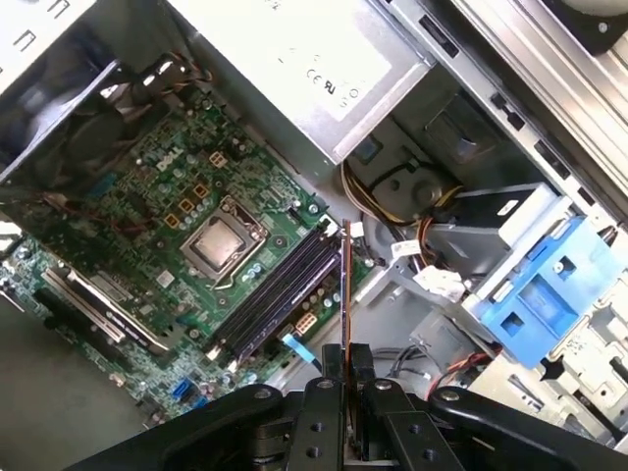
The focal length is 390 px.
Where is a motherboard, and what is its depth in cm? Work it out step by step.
Position in the image: (175, 274)
Opposite edges: (84, 353), (269, 154)
Apparent size = √((269 − 84)² + (353 − 154)²) = 272 px
Physical size ≈ 24.4 cm
Distance = focal length × physical size ÷ apparent size = 390 × 24.4 ÷ 272 = 35.0 cm
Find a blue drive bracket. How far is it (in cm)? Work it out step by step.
Position in the image: (567, 272)
Opposite edges: (500, 343), (600, 238)
Apparent size = √((600 − 500)² + (343 − 238)²) = 145 px
Physical size ≈ 8.2 cm
Distance = focal length × physical size ÷ apparent size = 390 × 8.2 ÷ 145 = 22.1 cm
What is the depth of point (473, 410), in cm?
9.8
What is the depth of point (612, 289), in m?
0.230
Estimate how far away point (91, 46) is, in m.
0.206
